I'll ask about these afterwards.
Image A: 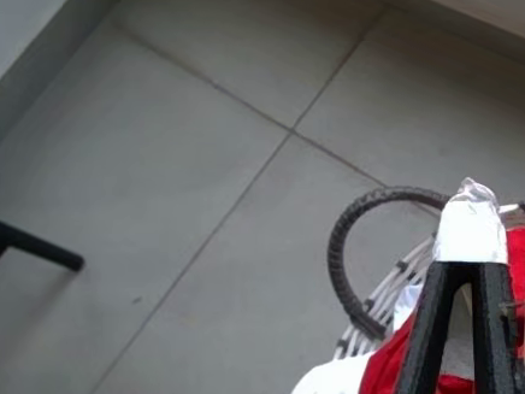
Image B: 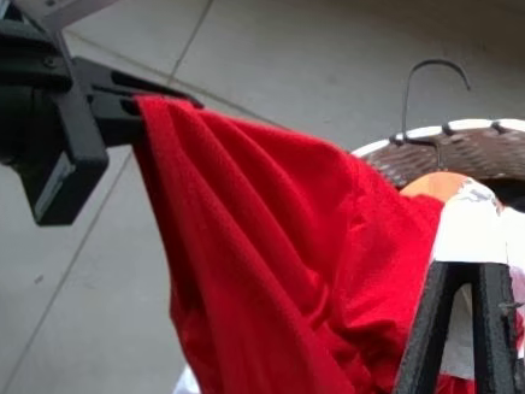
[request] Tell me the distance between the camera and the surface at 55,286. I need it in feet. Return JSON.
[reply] {"answer_ft": 3.9}
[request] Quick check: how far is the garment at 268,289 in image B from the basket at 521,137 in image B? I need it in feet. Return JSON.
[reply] {"answer_ft": 0.7}
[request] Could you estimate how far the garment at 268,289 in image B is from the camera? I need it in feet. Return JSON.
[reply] {"answer_ft": 1.2}
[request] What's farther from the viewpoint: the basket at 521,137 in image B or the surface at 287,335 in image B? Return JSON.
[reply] {"answer": "basket at 521,137 in image B"}
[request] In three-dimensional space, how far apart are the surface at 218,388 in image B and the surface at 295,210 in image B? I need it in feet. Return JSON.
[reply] {"answer_ft": 0.3}
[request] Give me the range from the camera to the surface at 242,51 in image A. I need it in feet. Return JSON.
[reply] {"answer_ft": 4.4}
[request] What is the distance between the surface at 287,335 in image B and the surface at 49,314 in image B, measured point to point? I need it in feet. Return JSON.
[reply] {"answer_ft": 2.8}
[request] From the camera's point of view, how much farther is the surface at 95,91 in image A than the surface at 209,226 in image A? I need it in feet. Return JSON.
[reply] {"answer_ft": 1.0}
